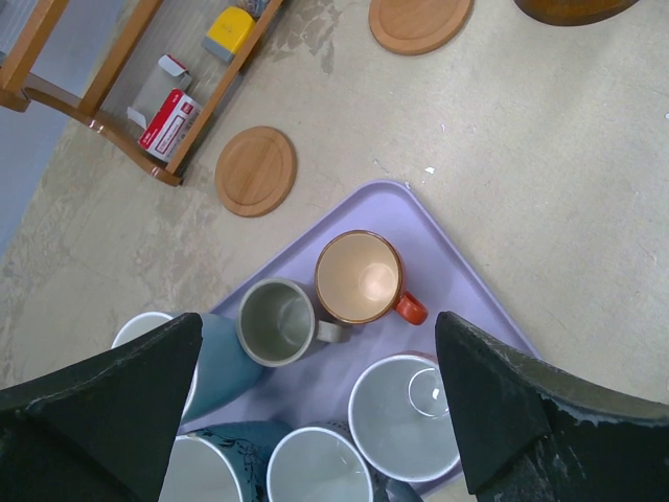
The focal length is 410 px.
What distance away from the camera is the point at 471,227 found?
1.028ft

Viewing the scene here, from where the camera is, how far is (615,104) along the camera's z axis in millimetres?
287

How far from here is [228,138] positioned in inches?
16.42

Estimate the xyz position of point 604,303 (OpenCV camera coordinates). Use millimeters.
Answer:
(179, 33, 273)

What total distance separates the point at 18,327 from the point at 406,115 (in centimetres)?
53.1

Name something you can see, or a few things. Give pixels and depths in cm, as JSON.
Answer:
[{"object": "copper-orange cup", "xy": [359, 276], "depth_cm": 31.7}, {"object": "lavender tray", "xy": [439, 225], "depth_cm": 32.2}, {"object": "grey-green cup", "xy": [274, 322], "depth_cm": 34.6}]

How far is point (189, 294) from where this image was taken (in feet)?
1.34

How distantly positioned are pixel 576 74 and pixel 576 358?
0.677ft

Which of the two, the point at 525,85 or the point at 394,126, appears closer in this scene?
the point at 525,85

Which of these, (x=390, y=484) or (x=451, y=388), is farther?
(x=390, y=484)

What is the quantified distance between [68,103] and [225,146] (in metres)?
0.17

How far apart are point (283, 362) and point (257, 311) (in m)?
0.05

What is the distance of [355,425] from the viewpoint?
23.4 centimetres

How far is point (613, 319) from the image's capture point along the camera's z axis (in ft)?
0.88

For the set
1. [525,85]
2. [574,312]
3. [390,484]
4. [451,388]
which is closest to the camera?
[451,388]

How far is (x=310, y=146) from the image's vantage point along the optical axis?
1.241ft

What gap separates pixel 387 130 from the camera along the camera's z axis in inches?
13.84

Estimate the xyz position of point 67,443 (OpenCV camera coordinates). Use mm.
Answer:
(-50, 35, 74)
